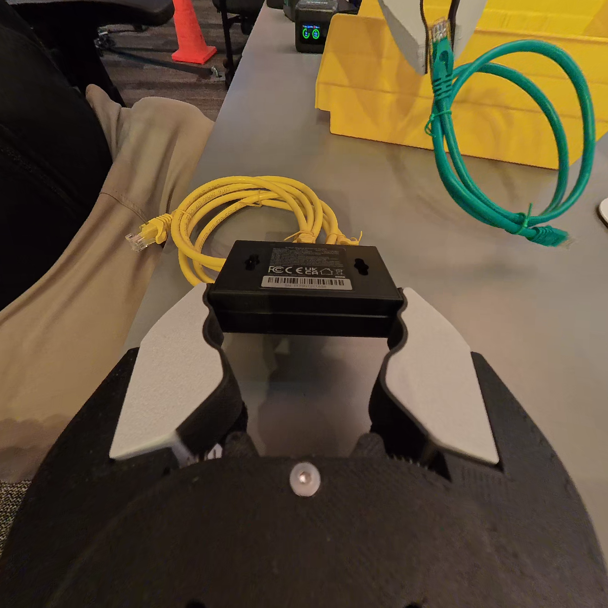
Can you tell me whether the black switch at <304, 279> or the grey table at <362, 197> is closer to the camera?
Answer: the black switch
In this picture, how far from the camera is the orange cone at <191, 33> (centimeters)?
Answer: approx. 188.1 centimeters
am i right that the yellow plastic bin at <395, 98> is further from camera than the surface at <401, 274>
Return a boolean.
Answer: true
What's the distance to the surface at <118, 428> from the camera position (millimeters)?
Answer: approx. 61 millimeters
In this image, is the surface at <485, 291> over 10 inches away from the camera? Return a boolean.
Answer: false
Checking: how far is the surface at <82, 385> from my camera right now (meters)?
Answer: approx. 0.199 meters
